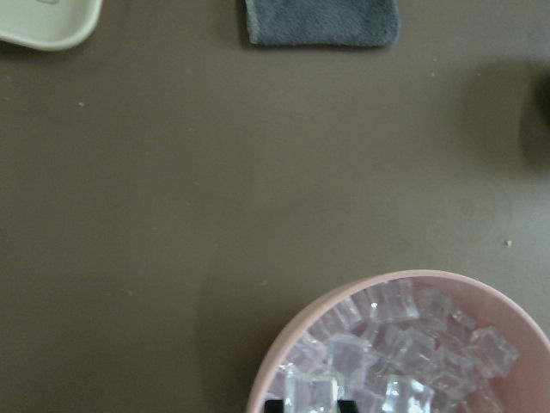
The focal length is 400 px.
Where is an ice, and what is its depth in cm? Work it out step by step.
Location: (493, 354)
Edges: (476, 367), (505, 339)
Apparent span = sqrt((505 - 476)^2 + (367 - 339)^2) = 40 px
True span: about 2.6 cm
Distance = focal length * true span / apparent span = 400 * 2.6 / 40 = 26.0 cm
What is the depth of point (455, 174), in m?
0.338
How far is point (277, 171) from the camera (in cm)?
30.3
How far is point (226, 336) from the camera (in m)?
0.287
